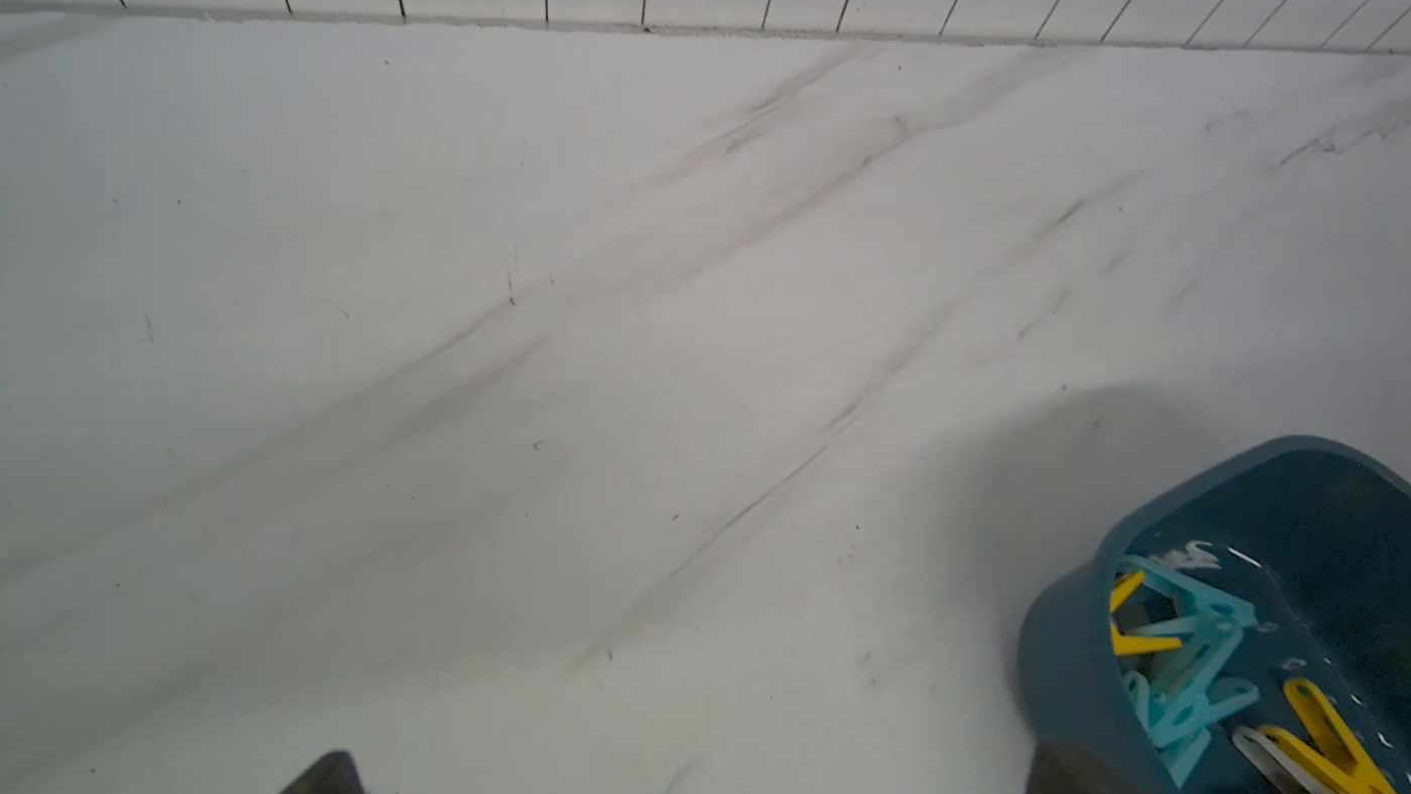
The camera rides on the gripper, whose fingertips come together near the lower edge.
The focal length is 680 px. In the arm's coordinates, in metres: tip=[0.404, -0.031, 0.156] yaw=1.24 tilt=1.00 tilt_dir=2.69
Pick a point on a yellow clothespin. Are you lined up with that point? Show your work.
Yellow clothespin: pixel (1342, 768)
Where the gripper would land if lowered vertically: (594, 787)
Error right in the image ≈ 0.274 m
Error up in the image ≈ 0.004 m
Image right, in the arm's axes = (cos(yaw), sin(yaw)) = (cos(1.24), sin(1.24)) = (0.325, 0.946)
Image up, in the arm's axes = (-sin(yaw), cos(yaw)) = (-0.946, 0.325)
Move = error right · image right + error up · image up = 0.274 · (0.325, 0.946) + 0.004 · (-0.946, 0.325) = (0.085, 0.261) m
Goal = tip + move = (0.404, -0.031) + (0.085, 0.261) = (0.489, 0.230) m
Length of the move = √(0.085² + 0.261²) = 0.274 m
Lined up (within 0.02 m)? 0.274 ≥ 0.02, so no
